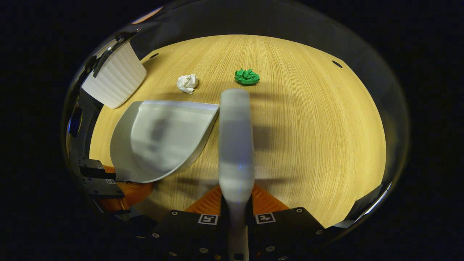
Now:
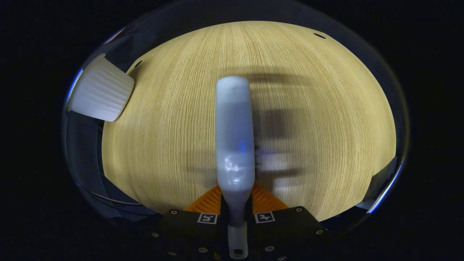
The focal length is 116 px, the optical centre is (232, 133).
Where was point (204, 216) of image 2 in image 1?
on the gripper
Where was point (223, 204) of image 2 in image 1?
on the gripper
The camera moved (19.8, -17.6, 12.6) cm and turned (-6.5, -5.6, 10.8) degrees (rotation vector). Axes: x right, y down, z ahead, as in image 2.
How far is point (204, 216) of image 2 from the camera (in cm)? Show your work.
Match in image 1: it moves with the camera, so can't triangulate
Depth ≈ 6.5 cm
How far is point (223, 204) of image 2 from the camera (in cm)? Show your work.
Match in image 1: it moves with the camera, so can't triangulate
Depth ≈ 9.4 cm
